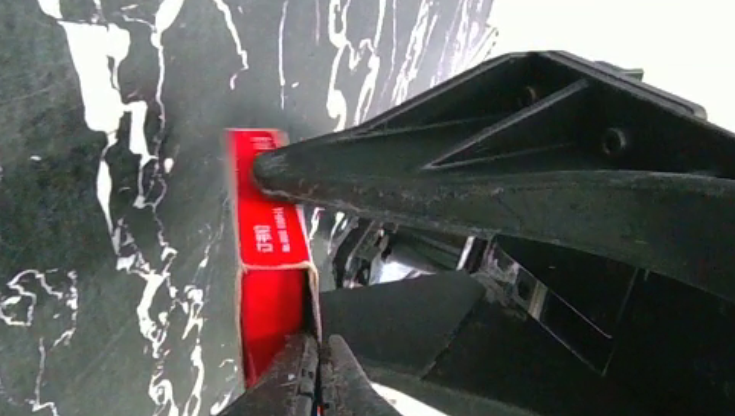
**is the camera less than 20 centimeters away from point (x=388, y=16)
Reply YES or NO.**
NO.

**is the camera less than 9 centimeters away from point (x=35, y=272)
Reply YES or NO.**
NO.

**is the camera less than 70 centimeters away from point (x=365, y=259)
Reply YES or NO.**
YES.

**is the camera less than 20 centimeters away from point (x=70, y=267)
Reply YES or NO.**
YES.

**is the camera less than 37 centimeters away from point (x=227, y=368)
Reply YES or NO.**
YES.

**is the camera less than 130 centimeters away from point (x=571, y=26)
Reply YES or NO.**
YES.

